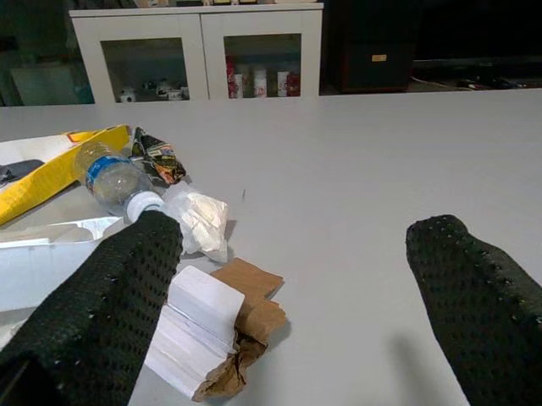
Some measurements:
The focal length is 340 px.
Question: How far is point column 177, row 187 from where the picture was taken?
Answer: 27.7 cm.

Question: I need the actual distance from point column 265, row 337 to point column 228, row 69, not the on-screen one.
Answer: 104.8 cm.

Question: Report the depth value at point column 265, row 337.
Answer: 17.6 cm.

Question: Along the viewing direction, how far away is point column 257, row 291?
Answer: 21.6 cm.

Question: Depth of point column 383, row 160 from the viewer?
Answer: 40.9 cm.

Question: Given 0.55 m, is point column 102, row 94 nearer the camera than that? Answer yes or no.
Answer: No.

